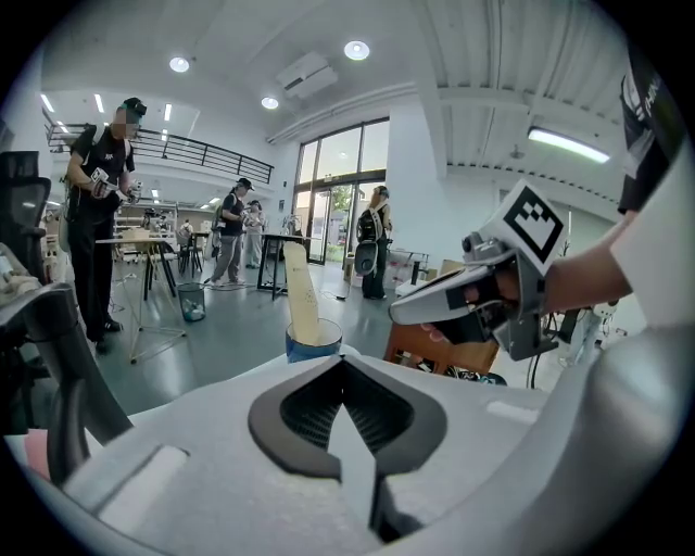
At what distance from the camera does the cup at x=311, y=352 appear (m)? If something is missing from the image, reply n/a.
roughly 0.18 meters
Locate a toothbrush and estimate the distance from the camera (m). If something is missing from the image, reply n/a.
n/a
